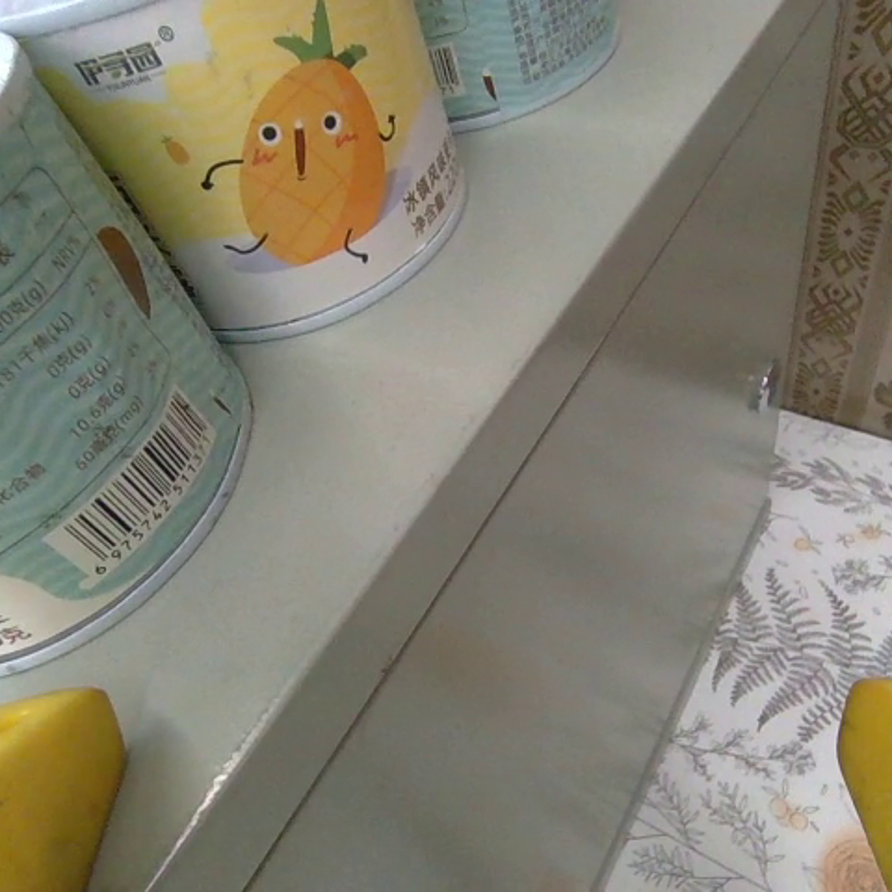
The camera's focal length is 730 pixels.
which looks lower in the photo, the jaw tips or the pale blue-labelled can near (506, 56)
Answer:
the jaw tips
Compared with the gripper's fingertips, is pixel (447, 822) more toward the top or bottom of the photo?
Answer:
bottom
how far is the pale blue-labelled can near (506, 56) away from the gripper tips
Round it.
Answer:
0.14 m
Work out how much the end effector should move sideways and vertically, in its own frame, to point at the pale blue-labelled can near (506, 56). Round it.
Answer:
0.01 m to the right, then 0.08 m up
